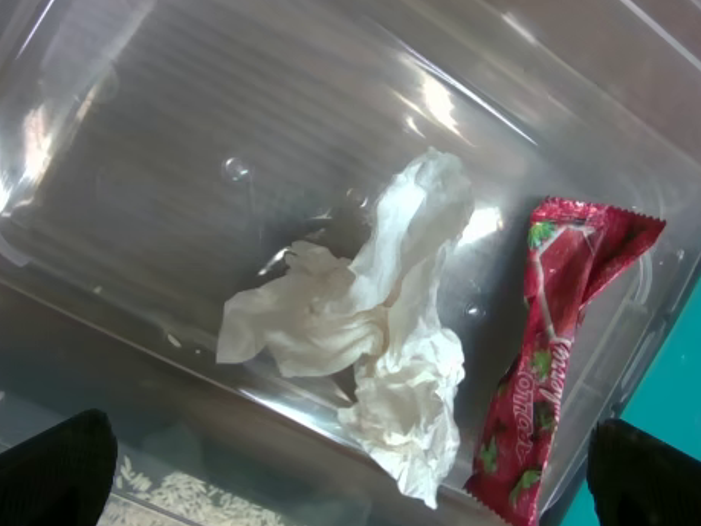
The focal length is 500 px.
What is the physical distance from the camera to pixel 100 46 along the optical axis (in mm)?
188

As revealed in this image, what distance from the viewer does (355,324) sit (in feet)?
0.545

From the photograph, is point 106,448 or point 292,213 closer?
point 106,448

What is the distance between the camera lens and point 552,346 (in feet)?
0.642

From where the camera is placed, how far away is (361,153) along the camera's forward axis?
0.695 feet

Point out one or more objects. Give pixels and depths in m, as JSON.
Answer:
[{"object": "tissue", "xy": [376, 331], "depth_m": 0.167}, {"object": "wrapper", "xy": [553, 353], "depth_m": 0.194}]

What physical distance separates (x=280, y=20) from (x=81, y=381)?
0.549 feet

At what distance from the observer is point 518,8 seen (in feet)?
0.715

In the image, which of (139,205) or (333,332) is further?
(139,205)

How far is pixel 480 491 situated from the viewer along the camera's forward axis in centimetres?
19.4

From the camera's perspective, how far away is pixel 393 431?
0.177 m

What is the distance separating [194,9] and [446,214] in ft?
0.432

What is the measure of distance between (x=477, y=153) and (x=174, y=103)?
0.129 metres

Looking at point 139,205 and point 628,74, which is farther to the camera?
point 628,74

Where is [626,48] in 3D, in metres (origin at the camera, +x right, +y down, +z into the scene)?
(0.131, -0.102, 0.232)

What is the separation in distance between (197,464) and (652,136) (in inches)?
10.26

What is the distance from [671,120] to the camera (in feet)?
0.790

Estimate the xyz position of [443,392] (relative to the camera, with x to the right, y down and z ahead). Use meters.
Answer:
(0.034, 0.047, 0.179)
